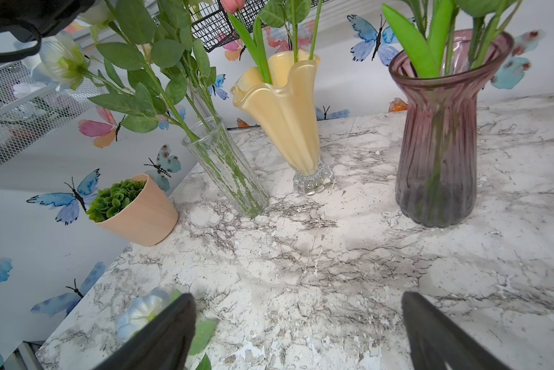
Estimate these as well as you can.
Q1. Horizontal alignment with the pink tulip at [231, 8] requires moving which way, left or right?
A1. Left!

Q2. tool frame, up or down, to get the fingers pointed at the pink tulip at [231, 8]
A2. Shift up.

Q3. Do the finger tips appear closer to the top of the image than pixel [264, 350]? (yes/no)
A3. Yes.

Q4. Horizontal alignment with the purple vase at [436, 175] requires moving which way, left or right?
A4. Right!

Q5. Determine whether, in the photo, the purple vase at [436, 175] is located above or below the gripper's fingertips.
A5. The purple vase at [436, 175] appears above the gripper's fingertips in the photo.

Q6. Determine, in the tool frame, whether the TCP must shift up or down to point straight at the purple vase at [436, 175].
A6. You'd move down.

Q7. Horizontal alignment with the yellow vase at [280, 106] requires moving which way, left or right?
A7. Left!

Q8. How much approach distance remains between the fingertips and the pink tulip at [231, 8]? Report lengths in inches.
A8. 13.8 in more.

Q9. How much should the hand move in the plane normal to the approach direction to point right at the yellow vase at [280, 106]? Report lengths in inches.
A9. Shift 0.8 in left and 1.7 in up.

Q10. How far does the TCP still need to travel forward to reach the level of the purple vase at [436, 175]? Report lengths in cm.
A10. Close to 17.9 cm.

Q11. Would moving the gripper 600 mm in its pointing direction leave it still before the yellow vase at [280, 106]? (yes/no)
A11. no

